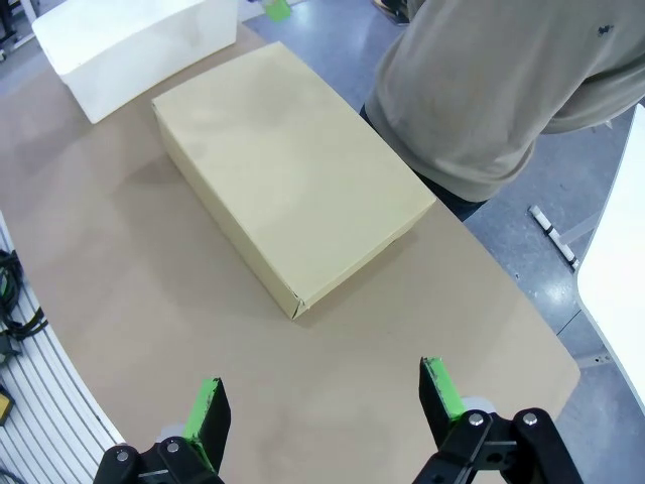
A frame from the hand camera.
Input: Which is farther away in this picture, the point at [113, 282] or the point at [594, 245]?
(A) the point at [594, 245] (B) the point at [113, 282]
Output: A
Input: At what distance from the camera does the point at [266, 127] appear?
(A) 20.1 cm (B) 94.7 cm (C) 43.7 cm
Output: C
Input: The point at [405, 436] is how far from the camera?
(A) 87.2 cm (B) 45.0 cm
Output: B
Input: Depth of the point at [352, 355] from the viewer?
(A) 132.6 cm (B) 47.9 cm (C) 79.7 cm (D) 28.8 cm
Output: B
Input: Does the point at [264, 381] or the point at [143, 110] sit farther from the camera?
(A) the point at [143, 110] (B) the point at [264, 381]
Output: A
